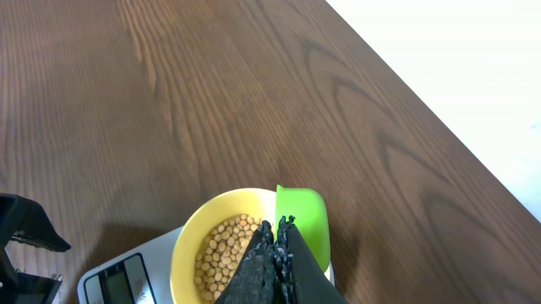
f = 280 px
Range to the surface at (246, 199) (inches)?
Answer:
The camera is 9.5in from the surface at (246, 199).
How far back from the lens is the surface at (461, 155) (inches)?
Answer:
Estimated at 14.6in.
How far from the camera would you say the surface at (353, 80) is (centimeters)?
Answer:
That's 41.9cm.
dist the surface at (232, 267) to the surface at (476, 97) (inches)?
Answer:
Around 14.1in.
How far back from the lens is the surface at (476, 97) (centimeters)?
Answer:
34.7cm.
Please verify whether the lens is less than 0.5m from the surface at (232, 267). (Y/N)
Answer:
Y.
